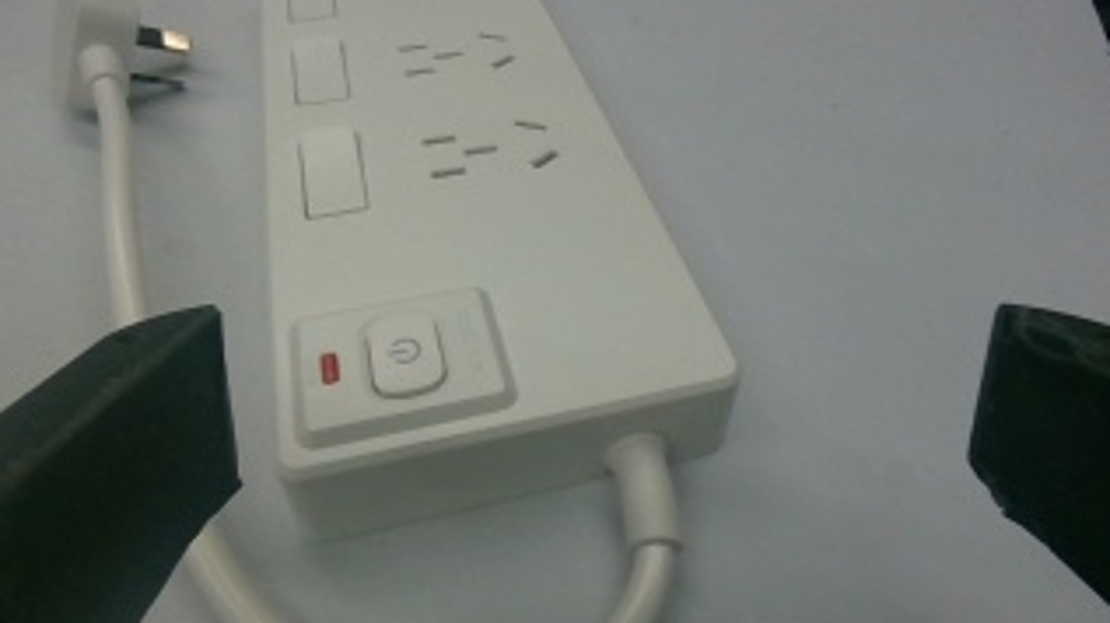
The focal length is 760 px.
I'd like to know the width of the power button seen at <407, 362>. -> roughly 1.3 centimeters
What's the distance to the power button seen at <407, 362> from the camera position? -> That's 13.9 centimeters.
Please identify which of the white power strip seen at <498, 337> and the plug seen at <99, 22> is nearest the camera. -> the white power strip
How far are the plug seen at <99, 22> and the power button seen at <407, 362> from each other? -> approx 15.2 centimeters
